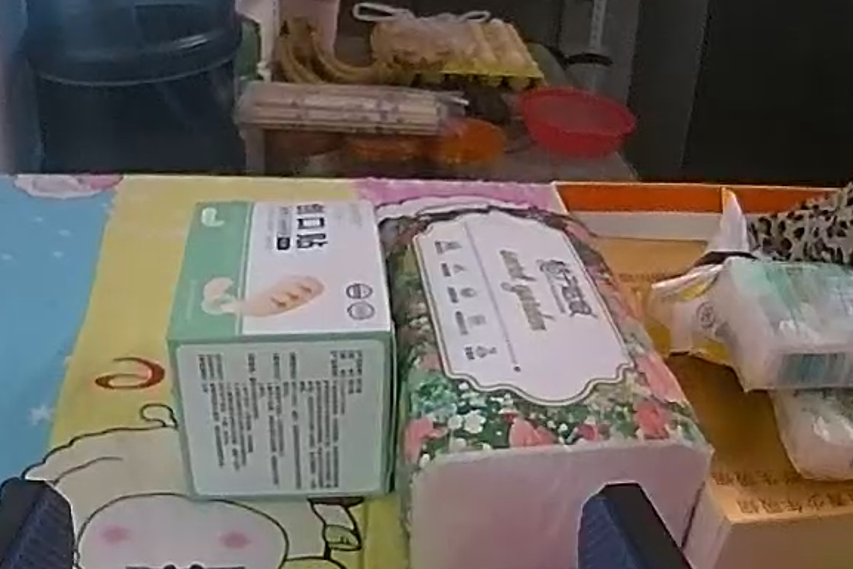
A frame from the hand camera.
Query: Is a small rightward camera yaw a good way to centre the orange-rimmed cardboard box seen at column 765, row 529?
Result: yes
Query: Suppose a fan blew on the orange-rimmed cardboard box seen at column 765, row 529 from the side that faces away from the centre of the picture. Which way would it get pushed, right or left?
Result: left
